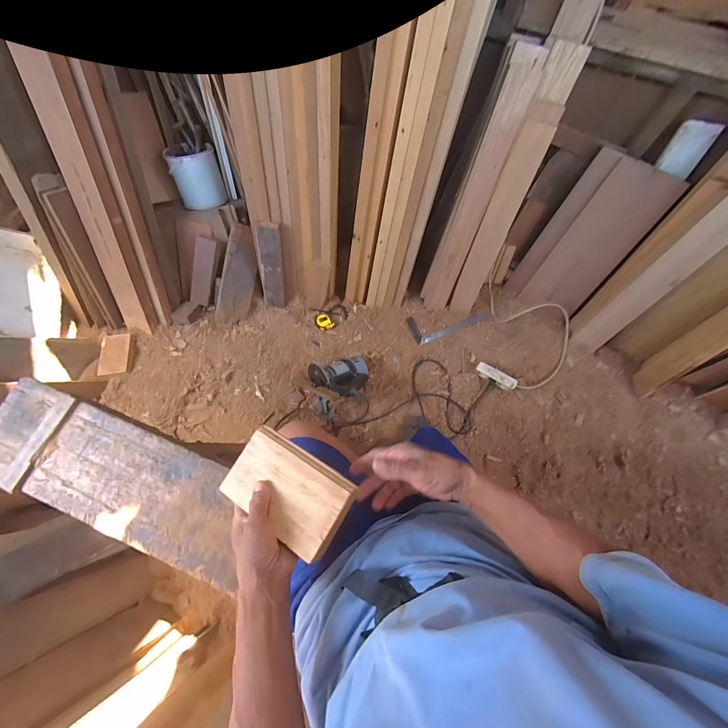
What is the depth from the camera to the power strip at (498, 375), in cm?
125.6
